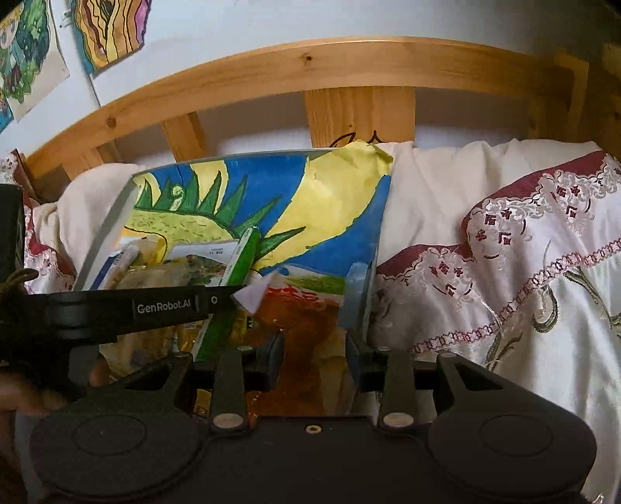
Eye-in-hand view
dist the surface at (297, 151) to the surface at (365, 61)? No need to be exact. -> ~12 centimetres
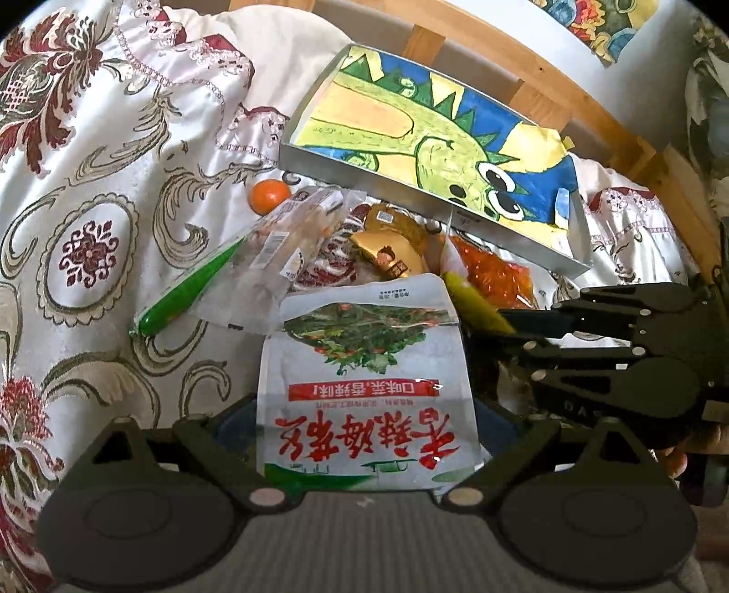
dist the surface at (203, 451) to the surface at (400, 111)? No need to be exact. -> ~42 centimetres
